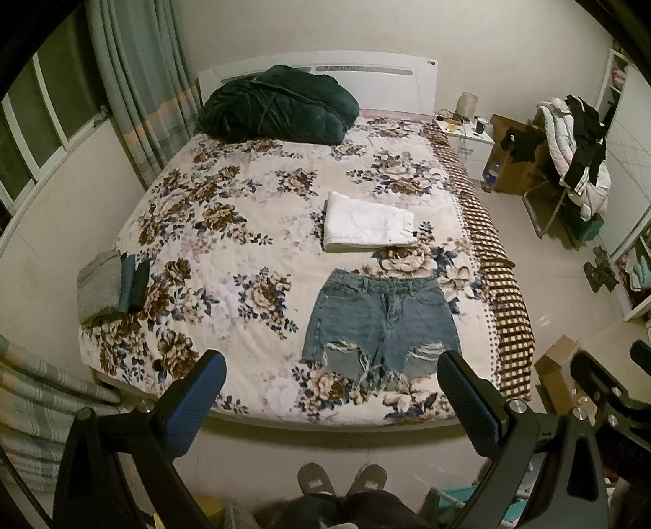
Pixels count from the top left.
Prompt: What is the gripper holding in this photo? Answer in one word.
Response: Nothing

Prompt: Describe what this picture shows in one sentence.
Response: A bedroom is seen from above the foot of a bed with a floral cover, where folded cloths, a dark green bundle and blue ripped shorts are laid out, with black robotic arms or grippers in the foreground.

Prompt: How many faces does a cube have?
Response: A cube has six faces.

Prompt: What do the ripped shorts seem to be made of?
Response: They seem to be made of denim.

Prompt: closer to camera: the spot at x=298, y=240 or the bed at pixel x=253, y=415? Reply in plain English.
Response: Pretty sure it's the bed at pixel x=253, y=415.

Prompt: how far the spot at x=414, y=95 from the bed at pixel x=253, y=415
Roughly is fine. Reply in plain English.
Response: About 222cm.

